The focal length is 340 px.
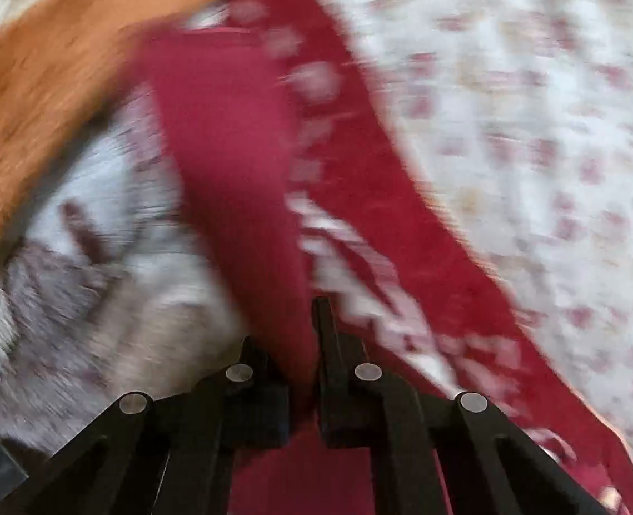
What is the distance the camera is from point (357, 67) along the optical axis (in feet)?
0.62

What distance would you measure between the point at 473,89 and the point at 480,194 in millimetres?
89

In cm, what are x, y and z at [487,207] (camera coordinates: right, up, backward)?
(14.7, 4.0, -26.6)

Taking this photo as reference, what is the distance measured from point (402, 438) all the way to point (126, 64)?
12.8 cm

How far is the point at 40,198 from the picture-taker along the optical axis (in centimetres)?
7.7

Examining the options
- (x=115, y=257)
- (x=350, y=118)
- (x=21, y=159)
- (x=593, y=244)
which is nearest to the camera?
(x=21, y=159)

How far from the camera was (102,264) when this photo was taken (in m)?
0.10

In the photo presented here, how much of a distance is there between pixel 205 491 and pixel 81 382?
0.300ft

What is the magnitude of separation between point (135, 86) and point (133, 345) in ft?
0.31

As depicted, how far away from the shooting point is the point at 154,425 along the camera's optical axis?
0.06m

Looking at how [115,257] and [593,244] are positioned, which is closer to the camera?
[115,257]

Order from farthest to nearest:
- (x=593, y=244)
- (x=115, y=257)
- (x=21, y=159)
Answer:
(x=593, y=244), (x=115, y=257), (x=21, y=159)

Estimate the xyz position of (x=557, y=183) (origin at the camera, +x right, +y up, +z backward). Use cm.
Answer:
(20.8, 5.7, -23.6)

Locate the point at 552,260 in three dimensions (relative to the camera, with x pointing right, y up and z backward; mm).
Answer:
(214, -8, -257)

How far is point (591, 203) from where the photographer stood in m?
0.23

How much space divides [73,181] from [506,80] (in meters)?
0.30

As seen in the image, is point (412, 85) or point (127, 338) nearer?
point (127, 338)

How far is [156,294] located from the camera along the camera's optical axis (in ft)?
0.41

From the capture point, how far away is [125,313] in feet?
0.38

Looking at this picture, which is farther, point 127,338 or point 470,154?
point 470,154

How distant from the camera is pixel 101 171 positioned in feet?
0.30

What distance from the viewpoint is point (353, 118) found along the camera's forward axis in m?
0.20

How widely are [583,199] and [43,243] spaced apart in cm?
35.6
